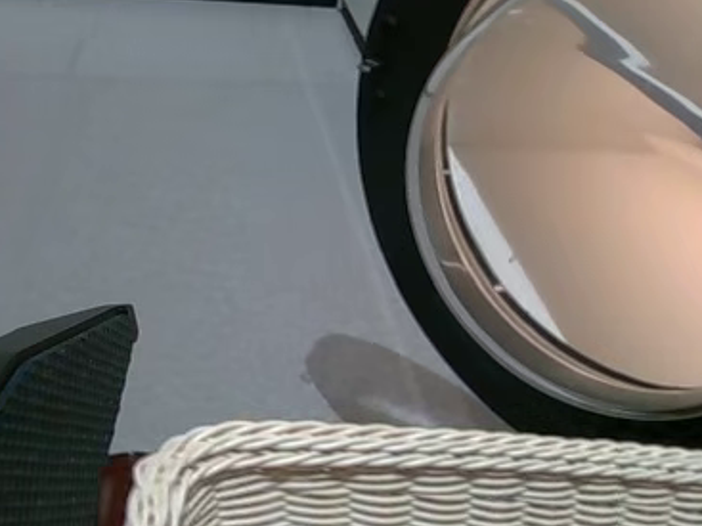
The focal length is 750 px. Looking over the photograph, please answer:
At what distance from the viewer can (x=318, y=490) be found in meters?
0.28

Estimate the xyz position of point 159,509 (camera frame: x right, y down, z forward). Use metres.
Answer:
(-0.062, 0.080, 0.245)

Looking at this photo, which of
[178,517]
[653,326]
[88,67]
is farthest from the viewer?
[88,67]

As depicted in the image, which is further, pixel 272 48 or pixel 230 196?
pixel 272 48

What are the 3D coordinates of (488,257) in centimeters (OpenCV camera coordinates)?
(8.7, -0.4, 47.4)

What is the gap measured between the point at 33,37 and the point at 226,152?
0.57 meters

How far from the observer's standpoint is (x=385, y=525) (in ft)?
0.95

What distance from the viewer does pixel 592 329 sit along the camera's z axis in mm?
447

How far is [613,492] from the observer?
306 millimetres

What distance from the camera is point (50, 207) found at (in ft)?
3.46

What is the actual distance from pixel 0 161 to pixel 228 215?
356 mm

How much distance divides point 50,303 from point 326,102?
2.348ft

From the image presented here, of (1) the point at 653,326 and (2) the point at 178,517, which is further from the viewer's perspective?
(1) the point at 653,326

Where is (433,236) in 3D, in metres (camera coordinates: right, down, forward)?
(0.051, -0.017, 0.470)

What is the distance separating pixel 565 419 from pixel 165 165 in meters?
0.85

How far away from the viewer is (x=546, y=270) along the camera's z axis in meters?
0.47

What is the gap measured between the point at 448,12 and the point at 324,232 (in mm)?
659

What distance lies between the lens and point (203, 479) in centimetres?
26.4

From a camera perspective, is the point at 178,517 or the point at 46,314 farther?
the point at 46,314

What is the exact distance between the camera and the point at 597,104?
1.421 ft

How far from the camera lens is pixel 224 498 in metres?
0.27

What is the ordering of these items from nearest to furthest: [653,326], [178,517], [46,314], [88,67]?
[178,517], [653,326], [46,314], [88,67]

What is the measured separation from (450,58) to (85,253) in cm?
70.0
